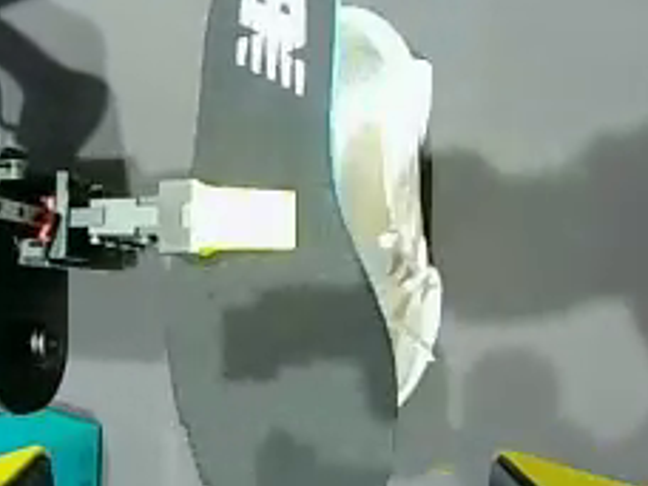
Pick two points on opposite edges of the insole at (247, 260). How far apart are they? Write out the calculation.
Real size ≈ 7.3 cm
Endpoints: (167, 272), (350, 245)
Size in the image = sqrt((350 - 167)^2 + (272 - 245)^2) = 185 px
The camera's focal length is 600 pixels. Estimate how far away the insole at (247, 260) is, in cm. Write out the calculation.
Distance from the camera = focal length * real size / size in the image = 600 * 7.3 / 185 = 23.7 cm
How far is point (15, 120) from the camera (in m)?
0.569
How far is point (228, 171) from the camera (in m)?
0.237
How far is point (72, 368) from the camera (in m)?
0.541
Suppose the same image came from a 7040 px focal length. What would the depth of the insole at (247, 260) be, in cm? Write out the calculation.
Distance from the camera = focal length * real size / size in the image = 7040 * 7.3 / 185 = 277.8 cm
